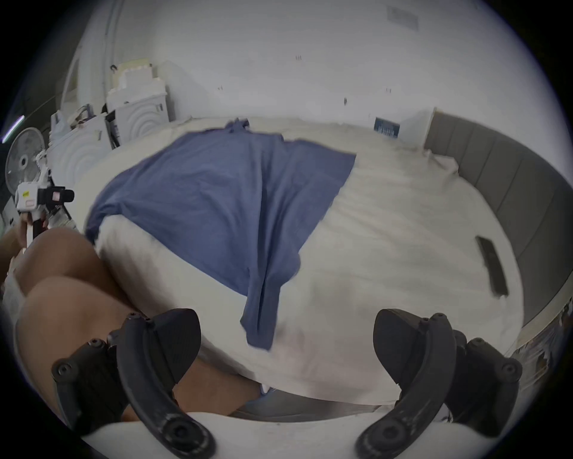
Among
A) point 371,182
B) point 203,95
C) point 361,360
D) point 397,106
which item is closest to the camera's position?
point 361,360

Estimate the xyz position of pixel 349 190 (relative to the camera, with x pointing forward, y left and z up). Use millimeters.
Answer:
(314, -124, 77)

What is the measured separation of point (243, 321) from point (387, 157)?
0.601m

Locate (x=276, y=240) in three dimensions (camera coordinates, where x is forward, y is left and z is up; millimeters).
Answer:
(223, 13, -15)

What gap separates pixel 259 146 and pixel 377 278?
40.4cm

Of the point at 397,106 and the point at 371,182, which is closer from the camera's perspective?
the point at 371,182

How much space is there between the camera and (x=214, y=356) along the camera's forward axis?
5.18 inches

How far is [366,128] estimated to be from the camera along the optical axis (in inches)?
37.07

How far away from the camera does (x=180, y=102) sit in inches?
44.69

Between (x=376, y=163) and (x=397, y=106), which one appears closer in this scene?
(x=376, y=163)

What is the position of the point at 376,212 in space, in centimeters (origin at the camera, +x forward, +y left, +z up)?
(26.7, -15.7, 2.9)

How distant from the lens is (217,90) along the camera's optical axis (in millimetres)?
1016

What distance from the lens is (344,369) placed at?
12.1 cm

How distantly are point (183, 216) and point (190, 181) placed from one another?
0.374 feet

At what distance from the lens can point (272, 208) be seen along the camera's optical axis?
25.9cm

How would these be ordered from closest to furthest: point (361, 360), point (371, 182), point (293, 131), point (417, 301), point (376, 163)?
point (361, 360)
point (417, 301)
point (371, 182)
point (376, 163)
point (293, 131)

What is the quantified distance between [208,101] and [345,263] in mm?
1644

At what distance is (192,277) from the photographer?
0.181m

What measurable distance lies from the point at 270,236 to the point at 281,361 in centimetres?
15.0

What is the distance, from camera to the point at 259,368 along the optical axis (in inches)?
4.97

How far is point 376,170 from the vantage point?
1.271ft

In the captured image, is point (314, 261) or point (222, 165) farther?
point (222, 165)

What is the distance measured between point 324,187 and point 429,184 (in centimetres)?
33.2
